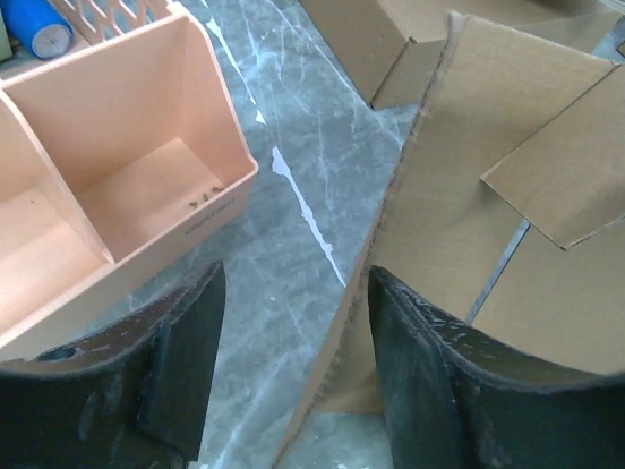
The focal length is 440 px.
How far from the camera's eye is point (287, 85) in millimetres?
306

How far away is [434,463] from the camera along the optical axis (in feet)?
0.276

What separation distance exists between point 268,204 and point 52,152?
0.379 feet

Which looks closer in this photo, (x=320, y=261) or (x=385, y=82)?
(x=320, y=261)

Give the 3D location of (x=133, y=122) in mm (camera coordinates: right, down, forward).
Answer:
(-90, -56, 217)

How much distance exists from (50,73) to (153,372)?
13.1cm

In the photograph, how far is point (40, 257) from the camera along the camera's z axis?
18.7cm

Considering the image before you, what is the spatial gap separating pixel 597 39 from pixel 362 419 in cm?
39.5

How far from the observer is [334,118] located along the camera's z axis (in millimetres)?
306

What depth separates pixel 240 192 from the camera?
0.733 ft

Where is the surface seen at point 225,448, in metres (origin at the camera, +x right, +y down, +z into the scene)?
(-0.039, 0.096, 0.201)

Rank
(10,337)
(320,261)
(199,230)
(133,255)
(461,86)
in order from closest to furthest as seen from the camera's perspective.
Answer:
(461,86) → (10,337) → (133,255) → (199,230) → (320,261)

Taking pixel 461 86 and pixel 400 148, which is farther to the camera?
pixel 400 148

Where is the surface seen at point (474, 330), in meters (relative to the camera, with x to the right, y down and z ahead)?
(0.035, 0.021, 0.097)

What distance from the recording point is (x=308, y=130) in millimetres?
294

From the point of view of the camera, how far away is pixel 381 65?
29.3cm

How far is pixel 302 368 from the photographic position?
0.226m

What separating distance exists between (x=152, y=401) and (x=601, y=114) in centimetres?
13.4

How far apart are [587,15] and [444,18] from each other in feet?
0.486

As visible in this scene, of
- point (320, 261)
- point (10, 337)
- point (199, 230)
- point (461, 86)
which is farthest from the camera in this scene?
point (320, 261)

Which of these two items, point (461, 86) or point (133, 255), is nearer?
point (461, 86)

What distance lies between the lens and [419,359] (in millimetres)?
93
